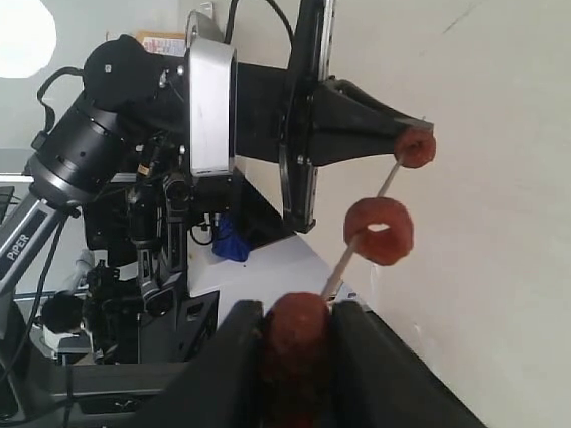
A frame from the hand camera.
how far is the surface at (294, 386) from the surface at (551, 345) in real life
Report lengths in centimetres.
35.6 cm
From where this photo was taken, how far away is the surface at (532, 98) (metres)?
0.395 m
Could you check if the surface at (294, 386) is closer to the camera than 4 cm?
no
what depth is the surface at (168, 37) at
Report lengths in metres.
1.462 m
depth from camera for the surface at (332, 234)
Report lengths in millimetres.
736 mm
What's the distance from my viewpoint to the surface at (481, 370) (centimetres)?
46.2 cm
